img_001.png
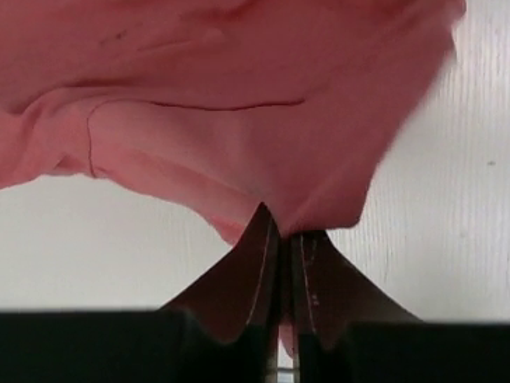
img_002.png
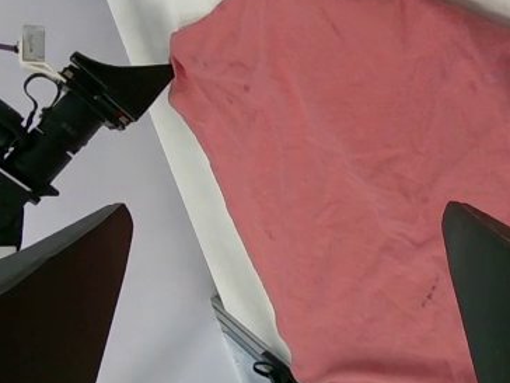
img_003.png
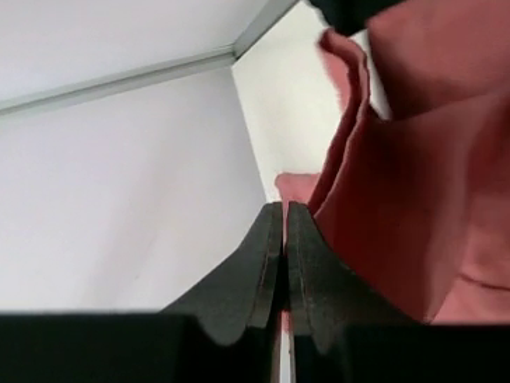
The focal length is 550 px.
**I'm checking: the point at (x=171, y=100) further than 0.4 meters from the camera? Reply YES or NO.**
YES.

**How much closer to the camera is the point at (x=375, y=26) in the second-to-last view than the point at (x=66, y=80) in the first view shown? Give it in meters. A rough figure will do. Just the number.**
0.07

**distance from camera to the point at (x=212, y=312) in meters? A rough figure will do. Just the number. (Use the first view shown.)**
0.08

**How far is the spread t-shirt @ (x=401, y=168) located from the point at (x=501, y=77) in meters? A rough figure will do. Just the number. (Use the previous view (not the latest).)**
0.12

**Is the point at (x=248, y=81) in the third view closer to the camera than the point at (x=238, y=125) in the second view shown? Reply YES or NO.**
NO.

